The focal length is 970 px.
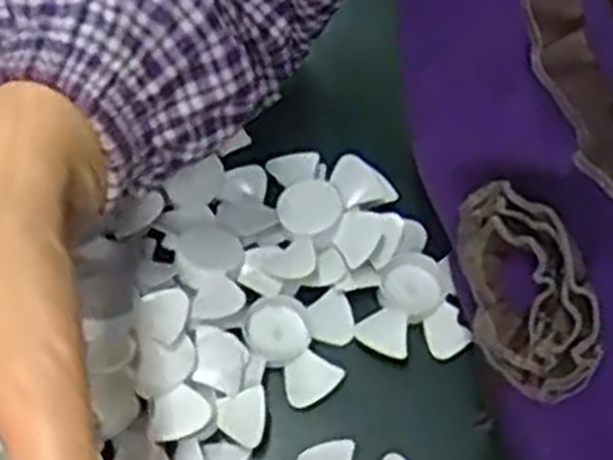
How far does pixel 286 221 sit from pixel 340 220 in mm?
25

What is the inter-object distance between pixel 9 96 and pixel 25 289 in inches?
2.84

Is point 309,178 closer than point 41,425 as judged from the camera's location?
No

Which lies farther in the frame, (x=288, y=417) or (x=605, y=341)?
(x=288, y=417)

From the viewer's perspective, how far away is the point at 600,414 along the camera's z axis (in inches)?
12.23

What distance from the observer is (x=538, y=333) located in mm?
316

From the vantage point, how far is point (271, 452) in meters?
0.434

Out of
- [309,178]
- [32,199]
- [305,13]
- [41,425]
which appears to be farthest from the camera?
[309,178]

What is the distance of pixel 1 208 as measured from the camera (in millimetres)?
287

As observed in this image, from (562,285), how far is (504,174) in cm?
4.7

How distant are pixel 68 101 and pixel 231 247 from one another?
162mm

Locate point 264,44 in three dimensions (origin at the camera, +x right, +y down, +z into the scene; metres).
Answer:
(-0.017, -0.076, 0.398)

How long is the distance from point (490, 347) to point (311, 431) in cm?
11.5

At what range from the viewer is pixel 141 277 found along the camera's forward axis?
0.444 meters

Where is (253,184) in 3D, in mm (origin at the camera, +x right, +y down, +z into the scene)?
(-26, -23, 488)

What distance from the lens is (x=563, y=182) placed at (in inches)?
12.10

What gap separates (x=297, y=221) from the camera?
459 millimetres

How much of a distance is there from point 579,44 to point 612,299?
77mm

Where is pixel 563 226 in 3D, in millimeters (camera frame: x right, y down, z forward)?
(80, -1, 304)

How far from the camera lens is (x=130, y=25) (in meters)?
0.327

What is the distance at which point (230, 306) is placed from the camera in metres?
0.440

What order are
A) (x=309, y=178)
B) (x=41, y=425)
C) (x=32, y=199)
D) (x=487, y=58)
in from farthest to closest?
1. (x=309, y=178)
2. (x=487, y=58)
3. (x=32, y=199)
4. (x=41, y=425)

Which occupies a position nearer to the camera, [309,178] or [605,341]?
[605,341]
